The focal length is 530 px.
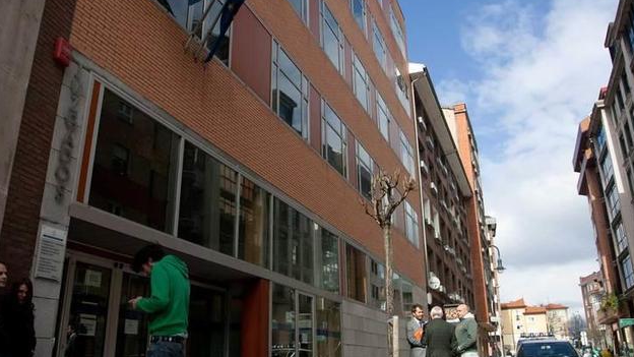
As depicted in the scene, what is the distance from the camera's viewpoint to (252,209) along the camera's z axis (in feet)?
38.8

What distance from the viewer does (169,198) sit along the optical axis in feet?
29.3

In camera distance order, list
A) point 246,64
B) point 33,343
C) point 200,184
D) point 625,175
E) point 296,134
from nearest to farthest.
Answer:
point 33,343 < point 200,184 < point 246,64 < point 296,134 < point 625,175

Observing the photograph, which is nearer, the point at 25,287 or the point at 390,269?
the point at 25,287

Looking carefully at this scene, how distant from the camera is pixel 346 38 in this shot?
2163 centimetres

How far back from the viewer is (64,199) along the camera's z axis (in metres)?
6.80

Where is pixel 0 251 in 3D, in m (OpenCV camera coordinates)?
(-3.44, 0.79, 5.90)

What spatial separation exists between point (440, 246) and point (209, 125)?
96.7 ft

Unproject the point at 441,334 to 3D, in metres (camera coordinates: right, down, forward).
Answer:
(2.11, 2.62, 9.02)

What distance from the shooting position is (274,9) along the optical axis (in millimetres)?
14564

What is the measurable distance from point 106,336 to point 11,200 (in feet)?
9.61

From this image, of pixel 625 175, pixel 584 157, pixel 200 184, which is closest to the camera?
pixel 200 184

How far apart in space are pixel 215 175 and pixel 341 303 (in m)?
7.55

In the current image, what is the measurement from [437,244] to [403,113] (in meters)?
10.2

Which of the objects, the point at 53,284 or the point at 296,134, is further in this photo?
the point at 296,134

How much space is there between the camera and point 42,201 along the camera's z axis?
651 cm

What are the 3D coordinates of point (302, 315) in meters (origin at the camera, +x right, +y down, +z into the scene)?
(-0.37, 3.48, 13.61)

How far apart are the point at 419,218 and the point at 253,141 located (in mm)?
20362

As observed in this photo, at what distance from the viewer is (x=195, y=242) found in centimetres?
942

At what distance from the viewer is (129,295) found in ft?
28.8

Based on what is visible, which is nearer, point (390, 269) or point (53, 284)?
point (53, 284)

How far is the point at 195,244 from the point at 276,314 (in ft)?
12.0

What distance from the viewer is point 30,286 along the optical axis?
19.2ft
